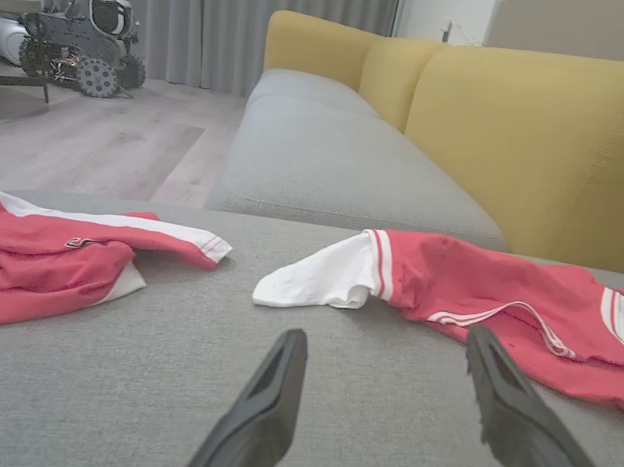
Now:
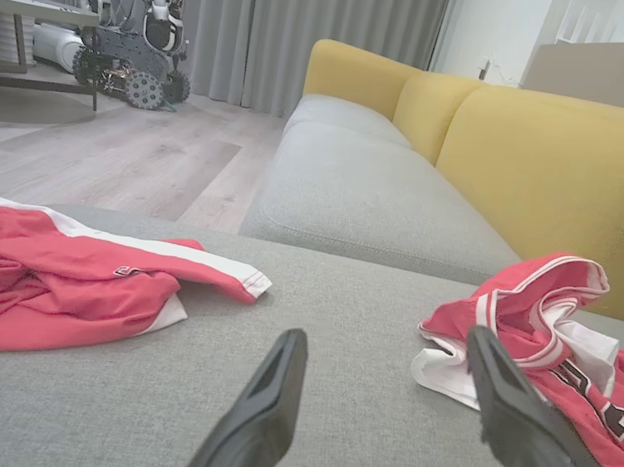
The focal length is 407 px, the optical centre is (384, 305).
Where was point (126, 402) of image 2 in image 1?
[87, 367]
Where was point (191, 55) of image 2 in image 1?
[143, 39]
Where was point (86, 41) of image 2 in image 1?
[31, 31]
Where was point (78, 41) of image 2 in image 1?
[22, 31]
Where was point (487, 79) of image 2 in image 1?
[450, 40]
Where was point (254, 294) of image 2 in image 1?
[214, 259]
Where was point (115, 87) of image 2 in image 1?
[66, 77]
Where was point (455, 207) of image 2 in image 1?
[424, 171]
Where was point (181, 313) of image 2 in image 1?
[139, 282]
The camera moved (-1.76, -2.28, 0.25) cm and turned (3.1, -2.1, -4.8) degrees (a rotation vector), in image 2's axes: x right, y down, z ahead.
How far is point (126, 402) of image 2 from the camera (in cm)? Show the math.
Same point in image 1: (87, 367)
Lens distortion: small
With the camera's turn undone = (87, 367) rotated by (-3.1, 2.1, 4.8) degrees = (102, 364)
Shift in y = 364 - 402 = -38 px
Pixels from centre = 364 - 305 = 59 px
Depth = (focal length × move down - pixels from centre × move ahead) / shift = (407 × (-2.28) - 59 × 0.25) / (-38) = (-927.96 - 14.75) / (-38) = -942.71 / (-38) = 24.8 cm
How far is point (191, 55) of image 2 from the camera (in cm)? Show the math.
Same point in image 1: (143, 39)
Lens distortion: too large to triangulate
Depth by eye ≈ 309.3 cm
